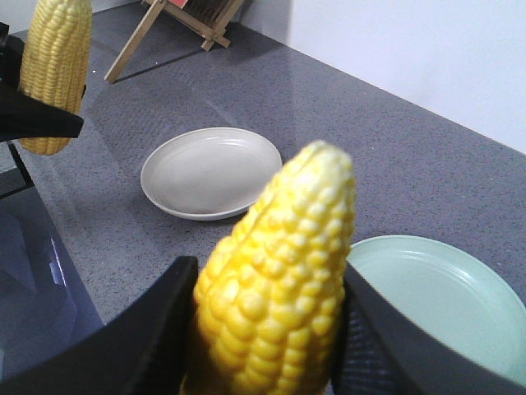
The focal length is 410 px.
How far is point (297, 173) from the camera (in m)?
0.09
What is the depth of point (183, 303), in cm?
9.5
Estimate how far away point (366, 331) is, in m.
0.08
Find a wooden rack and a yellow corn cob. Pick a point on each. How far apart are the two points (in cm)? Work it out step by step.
Wooden rack: at (209, 28), depth ≈ 94.0 cm
Yellow corn cob: at (269, 292), depth ≈ 8.2 cm
Offset across the image ≈ 40.0 cm
Depth offset = 94.0 - 8.2 = 85.8 cm
Total distance = √(offset across the image² + depth offset²) = √(40.0² + 85.8²) = 94.7 cm
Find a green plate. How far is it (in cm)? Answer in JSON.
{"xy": [445, 290], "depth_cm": 43.1}
